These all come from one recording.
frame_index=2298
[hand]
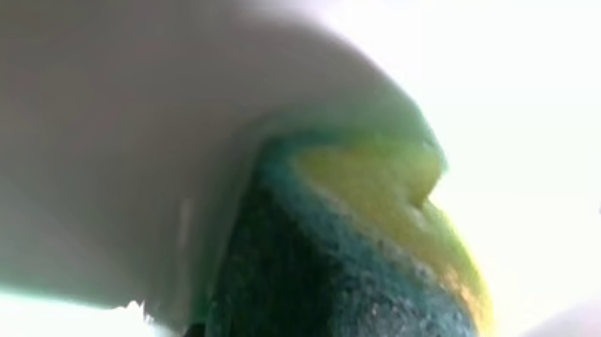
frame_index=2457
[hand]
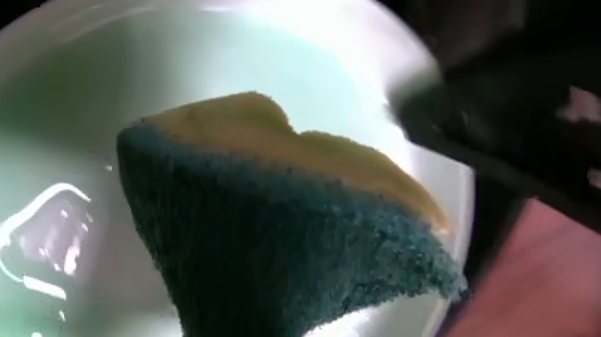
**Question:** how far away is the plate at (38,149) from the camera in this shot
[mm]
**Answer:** 118 millimetres

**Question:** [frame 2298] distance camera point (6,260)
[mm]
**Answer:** 72 millimetres

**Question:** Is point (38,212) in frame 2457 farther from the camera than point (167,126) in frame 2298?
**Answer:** yes

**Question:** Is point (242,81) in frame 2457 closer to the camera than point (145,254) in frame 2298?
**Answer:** no

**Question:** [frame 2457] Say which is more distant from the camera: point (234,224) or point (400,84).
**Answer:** point (400,84)

